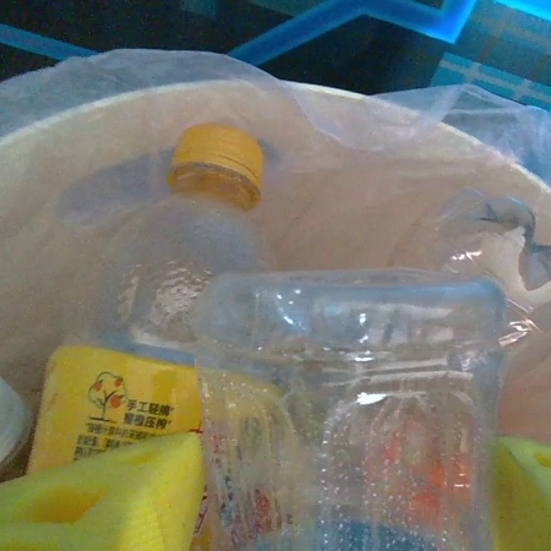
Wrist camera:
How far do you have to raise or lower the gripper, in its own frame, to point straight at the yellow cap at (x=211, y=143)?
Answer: Up by 4.3 centimeters
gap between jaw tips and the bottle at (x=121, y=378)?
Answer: About 5.7 centimeters
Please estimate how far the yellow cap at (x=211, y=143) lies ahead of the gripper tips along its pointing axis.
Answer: About 8.9 centimeters
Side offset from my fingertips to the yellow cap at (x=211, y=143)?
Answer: Left by 4.3 centimeters
